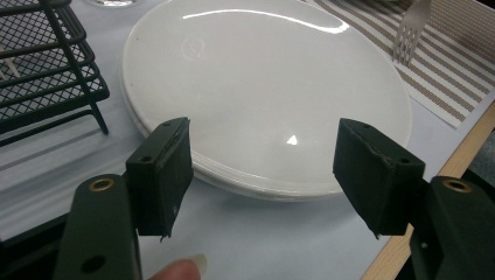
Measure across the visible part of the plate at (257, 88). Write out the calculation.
Actual size ≈ 18.9 cm
Edge pixels: (127, 99), (409, 99)
Size in the image = 409 - 127 = 282 px
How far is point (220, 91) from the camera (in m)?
0.183
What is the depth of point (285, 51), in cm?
22.2
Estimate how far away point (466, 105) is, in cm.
22.9
